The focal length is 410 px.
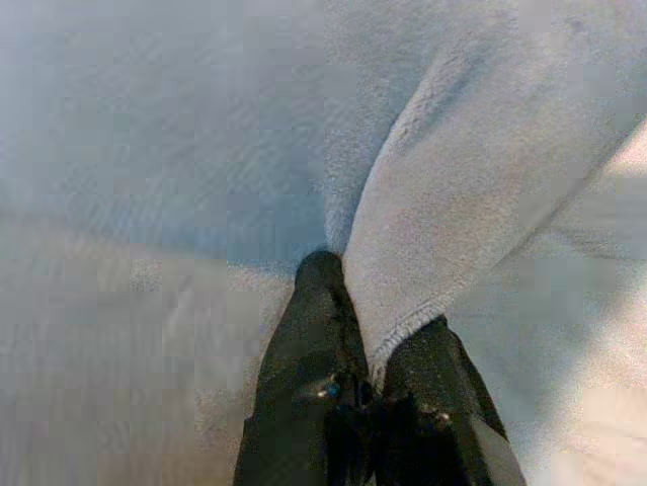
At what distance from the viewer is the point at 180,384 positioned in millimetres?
75

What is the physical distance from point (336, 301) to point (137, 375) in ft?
0.126

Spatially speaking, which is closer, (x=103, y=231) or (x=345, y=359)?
(x=345, y=359)

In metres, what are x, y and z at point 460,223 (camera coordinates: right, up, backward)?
(0.025, 0.004, -0.074)

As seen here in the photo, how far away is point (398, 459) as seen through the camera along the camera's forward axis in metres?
0.062

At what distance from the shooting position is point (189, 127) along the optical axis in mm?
87

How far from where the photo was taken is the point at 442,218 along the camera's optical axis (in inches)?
2.93

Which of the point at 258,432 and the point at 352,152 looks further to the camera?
the point at 352,152

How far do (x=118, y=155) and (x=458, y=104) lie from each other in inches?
2.82

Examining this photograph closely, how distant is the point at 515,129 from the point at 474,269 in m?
0.032

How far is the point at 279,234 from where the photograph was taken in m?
0.095

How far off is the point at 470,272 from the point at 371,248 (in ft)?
0.059

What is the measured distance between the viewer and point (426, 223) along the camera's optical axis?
74mm

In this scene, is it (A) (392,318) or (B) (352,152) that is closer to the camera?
(A) (392,318)

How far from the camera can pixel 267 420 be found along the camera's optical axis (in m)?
0.062

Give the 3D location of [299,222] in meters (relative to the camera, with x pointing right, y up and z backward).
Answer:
(-0.006, 0.005, -0.095)

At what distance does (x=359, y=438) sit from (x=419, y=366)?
0.046 ft

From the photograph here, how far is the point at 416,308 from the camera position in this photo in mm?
69

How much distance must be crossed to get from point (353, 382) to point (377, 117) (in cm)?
5.6

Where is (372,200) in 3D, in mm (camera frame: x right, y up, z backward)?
(10, 8, -83)

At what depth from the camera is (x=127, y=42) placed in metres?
0.084
